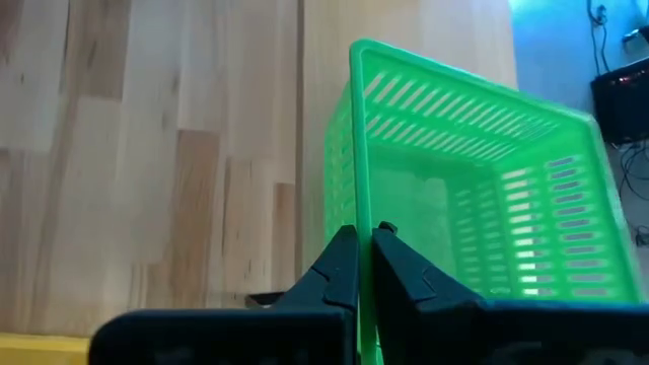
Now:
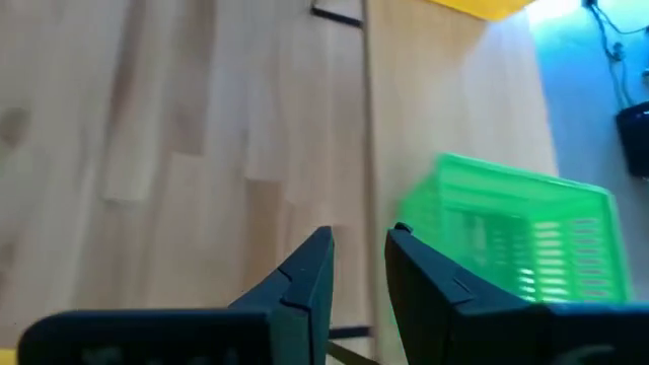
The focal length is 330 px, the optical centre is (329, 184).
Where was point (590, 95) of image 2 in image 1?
[570, 60]
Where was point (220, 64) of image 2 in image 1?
out of view
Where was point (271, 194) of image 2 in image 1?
[206, 146]
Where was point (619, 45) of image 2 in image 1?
[602, 8]
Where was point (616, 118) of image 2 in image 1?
[591, 84]
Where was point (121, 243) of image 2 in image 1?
[16, 200]
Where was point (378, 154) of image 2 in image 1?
[310, 93]
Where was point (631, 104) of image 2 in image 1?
[608, 71]
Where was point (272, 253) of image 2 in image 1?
[207, 213]
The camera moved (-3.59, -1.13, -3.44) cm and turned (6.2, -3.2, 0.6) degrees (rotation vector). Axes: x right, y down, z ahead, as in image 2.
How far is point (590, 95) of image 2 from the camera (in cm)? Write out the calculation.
In image 1: (570, 60)
Lens distortion: small
With the camera's turn undone = (570, 60) rotated by (-6.2, 3.2, -0.6) degrees = (589, 92)
Parallax in y = 92 - 95 = -3 px, too small to triangulate
Depth by eye ≈ 212.6 cm
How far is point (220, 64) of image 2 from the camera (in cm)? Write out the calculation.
In image 1: out of view, so can't triangulate
Depth by eye ≈ 36.3 cm
